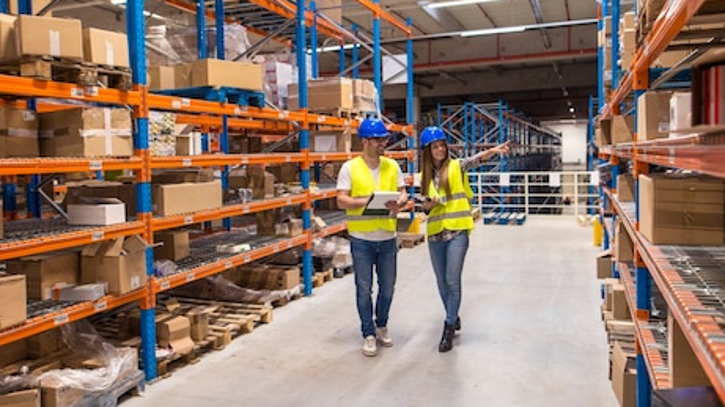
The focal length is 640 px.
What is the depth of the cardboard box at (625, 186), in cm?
521.5
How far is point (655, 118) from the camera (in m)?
3.38
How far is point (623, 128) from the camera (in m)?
5.39
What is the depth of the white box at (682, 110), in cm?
253.7
